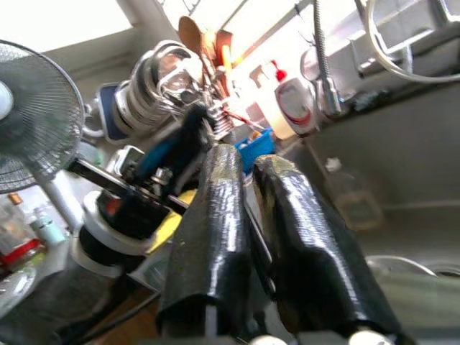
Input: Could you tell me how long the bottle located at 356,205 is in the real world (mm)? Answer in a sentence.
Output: The span of the bottle located at 356,205 along its longest direction is 179 mm.
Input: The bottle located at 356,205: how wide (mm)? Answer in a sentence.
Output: Edge to edge, the bottle located at 356,205 spans 81 mm.
